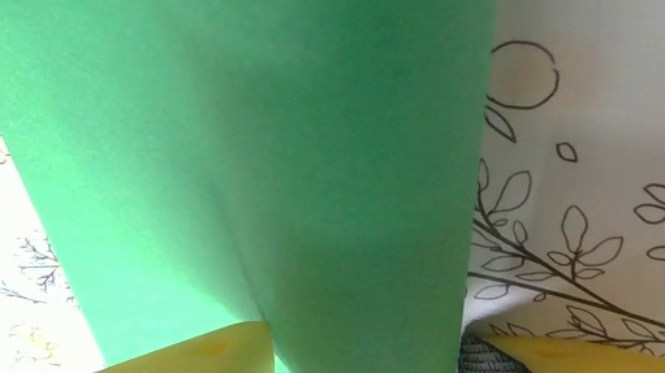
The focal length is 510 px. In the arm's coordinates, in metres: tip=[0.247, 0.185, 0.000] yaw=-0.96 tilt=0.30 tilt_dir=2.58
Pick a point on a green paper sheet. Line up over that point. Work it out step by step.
Green paper sheet: pixel (227, 37)
Spot straight below the gripper: (386, 341)
Offset right in the image ≈ -0.019 m
Offset up in the image ≈ 0.058 m
Image right, in the arm's axes = (cos(yaw), sin(yaw)) = (cos(-0.96), sin(-0.96)) = (0.574, -0.819)
Image up, in the arm's axes = (-sin(yaw), cos(yaw)) = (0.819, 0.574)
Move = offset right × image right + offset up × image up = -0.019 × (0.574, -0.819) + 0.058 × (0.819, 0.574) = (0.037, 0.049) m
New position = tip + move = (0.247, 0.185) + (0.037, 0.049) = (0.284, 0.234) m
Distance to move = √(0.037² + 0.049²) = 0.061 m
Lined up before the move (within 0.02 m)? 0.061 ≥ 0.02, so no
